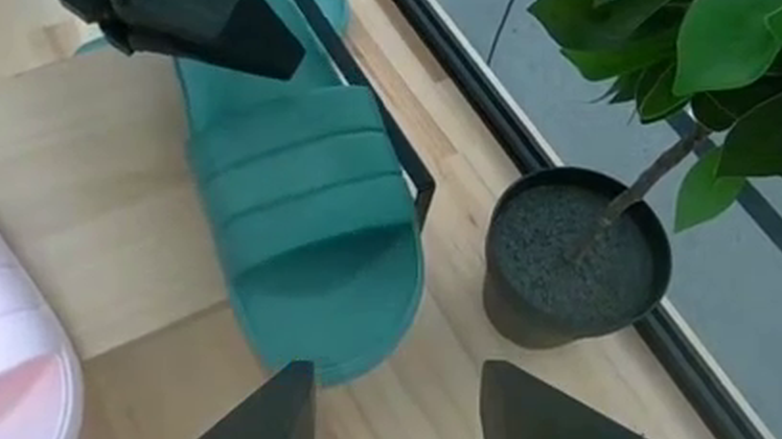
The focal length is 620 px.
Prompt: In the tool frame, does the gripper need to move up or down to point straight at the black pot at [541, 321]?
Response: down

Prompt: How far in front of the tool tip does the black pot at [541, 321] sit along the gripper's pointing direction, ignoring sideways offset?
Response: 27.2 centimetres

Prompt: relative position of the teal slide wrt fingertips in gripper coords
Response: 3.7 centimetres to the left; 0.7 centimetres up; 20.0 centimetres forward

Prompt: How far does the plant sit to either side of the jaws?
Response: 8.4 centimetres to the right

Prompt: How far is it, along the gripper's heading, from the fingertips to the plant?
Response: 5.1 centimetres

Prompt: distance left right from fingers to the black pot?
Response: 11.6 centimetres to the right

